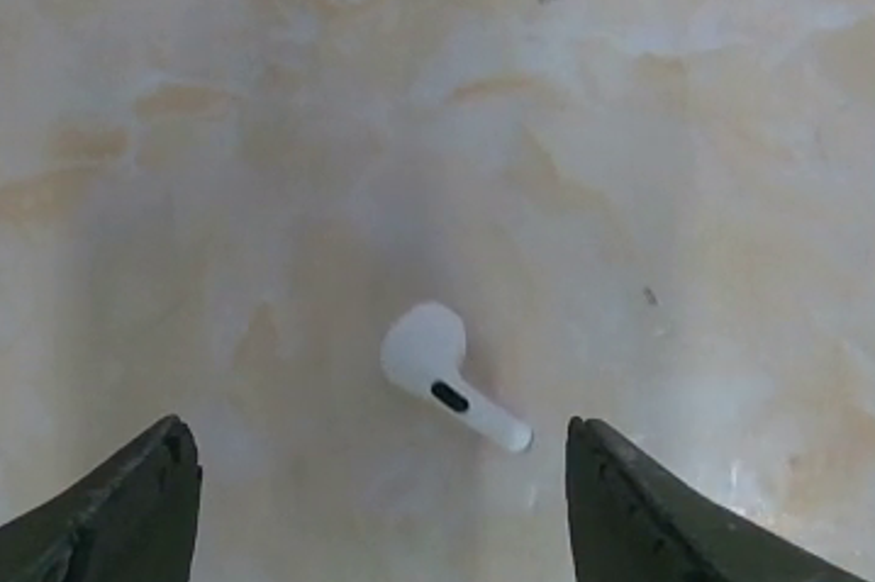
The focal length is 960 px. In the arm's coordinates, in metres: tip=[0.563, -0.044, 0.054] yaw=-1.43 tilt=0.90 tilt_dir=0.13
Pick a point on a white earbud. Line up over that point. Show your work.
White earbud: pixel (427, 339)
Spot straight below the gripper: (384, 431)
Offset right in the picture ≈ 0.008 m
Offset up in the picture ≈ 0.017 m
Picture right, in the arm's axes = (cos(yaw), sin(yaw)) = (cos(-1.43), sin(-1.43)) = (0.140, -0.990)
Picture up, in the arm's axes = (-sin(yaw), cos(yaw)) = (0.990, 0.140)
Move = offset right × picture right + offset up × picture up = 0.008 × (0.140, -0.990) + 0.017 × (0.990, 0.140) = (0.018, -0.006) m
New position = tip + move = (0.563, -0.044) + (0.018, -0.006) = (0.581, -0.050) m
Distance to move = √(0.018² + (-0.006)²) = 0.019 m
Lined up to begin with (within 0.02 m)? 0.019 < 0.02, so yes
